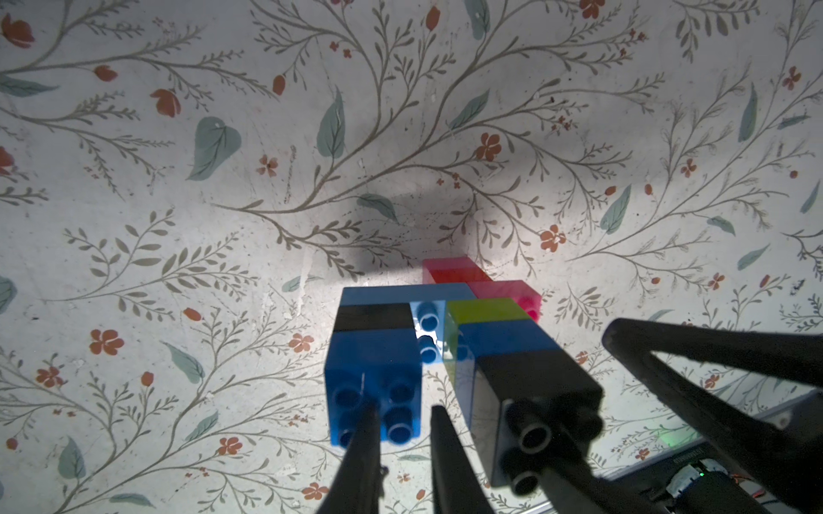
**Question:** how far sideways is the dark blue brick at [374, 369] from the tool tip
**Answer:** left 0.5 in

